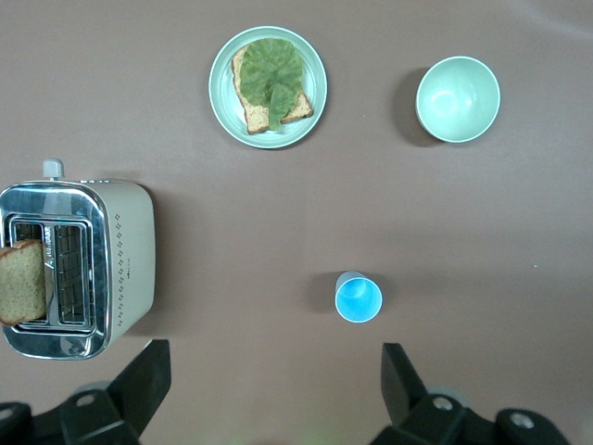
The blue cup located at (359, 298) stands 73 millimeters high.
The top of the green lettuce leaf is 29 millimeters above the work surface.
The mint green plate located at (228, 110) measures 202 millimeters across.
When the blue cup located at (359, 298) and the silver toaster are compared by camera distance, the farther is the blue cup.
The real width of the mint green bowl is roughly 133 millimeters.
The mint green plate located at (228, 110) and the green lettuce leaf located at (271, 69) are 103 millimeters apart.
